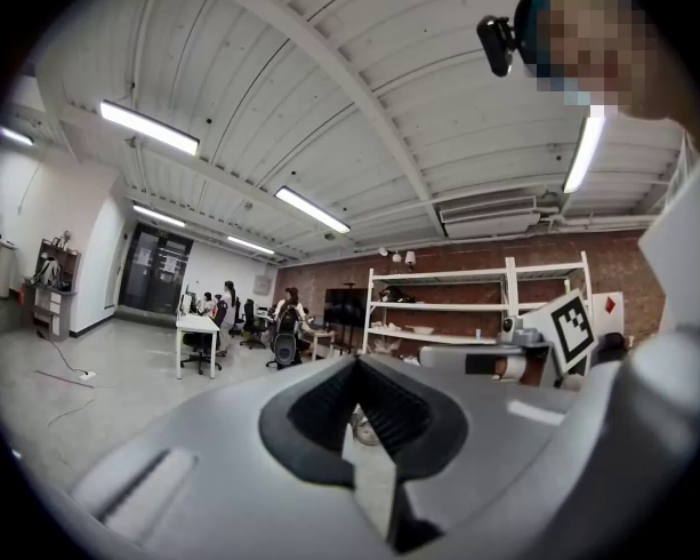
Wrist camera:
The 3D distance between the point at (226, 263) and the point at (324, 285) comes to three hundred forty-one centimetres.
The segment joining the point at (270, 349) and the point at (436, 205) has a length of four hundred eighty-nine centimetres.
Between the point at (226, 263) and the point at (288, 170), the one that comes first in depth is the point at (288, 170).
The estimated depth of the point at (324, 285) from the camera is four hundred fifty-one centimetres.
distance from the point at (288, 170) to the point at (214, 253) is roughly four hundred thirty-six centimetres
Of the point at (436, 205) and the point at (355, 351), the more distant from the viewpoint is the point at (355, 351).
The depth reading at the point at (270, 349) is four hundred eighteen centimetres.
